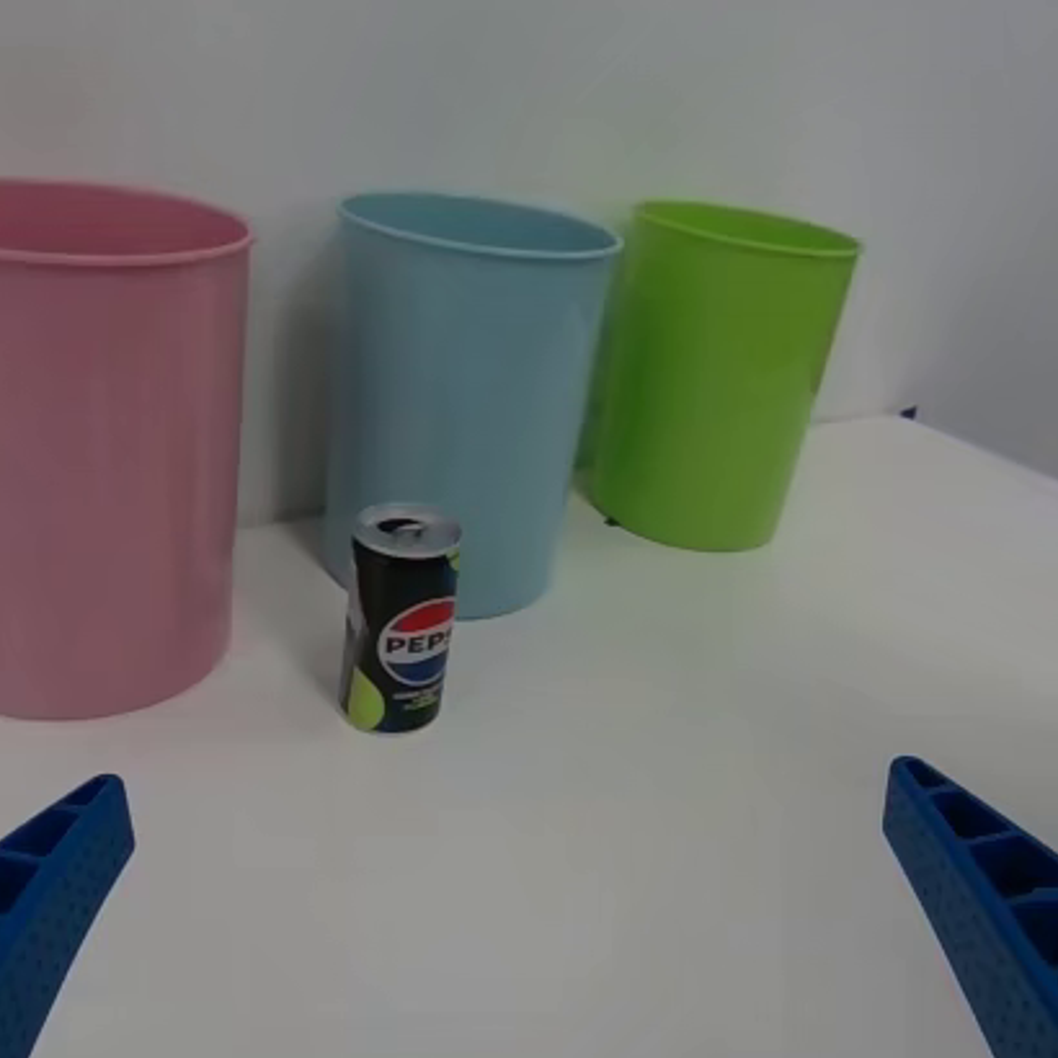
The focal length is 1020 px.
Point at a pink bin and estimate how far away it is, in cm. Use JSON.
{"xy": [60, 442], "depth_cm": 41.6}
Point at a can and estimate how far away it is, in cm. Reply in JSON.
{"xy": [403, 618], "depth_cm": 47.0}
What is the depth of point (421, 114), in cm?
62.5
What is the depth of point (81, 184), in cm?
50.9
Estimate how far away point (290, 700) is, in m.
0.52
